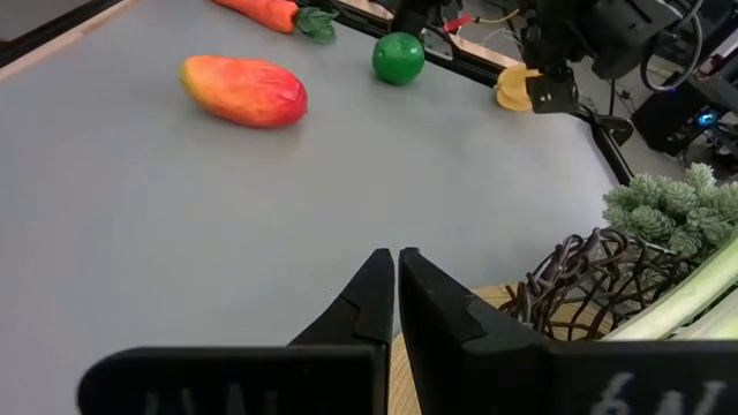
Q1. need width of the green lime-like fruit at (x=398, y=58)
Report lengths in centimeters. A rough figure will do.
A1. Best guess: 7 cm.

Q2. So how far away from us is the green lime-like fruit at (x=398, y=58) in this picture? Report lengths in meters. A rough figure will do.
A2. Somewhere near 0.48 m.

